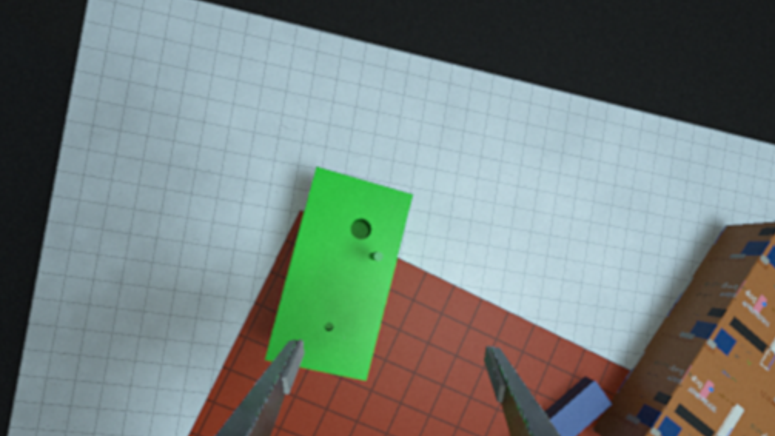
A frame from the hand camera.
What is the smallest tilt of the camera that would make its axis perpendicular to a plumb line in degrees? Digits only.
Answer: 80
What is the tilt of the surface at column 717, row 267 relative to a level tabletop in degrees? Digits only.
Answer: 90
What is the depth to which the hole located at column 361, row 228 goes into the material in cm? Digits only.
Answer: 3
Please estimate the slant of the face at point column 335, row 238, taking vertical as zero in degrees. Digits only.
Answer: 90
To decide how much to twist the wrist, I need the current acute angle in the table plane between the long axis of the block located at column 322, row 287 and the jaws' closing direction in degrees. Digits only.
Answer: 77
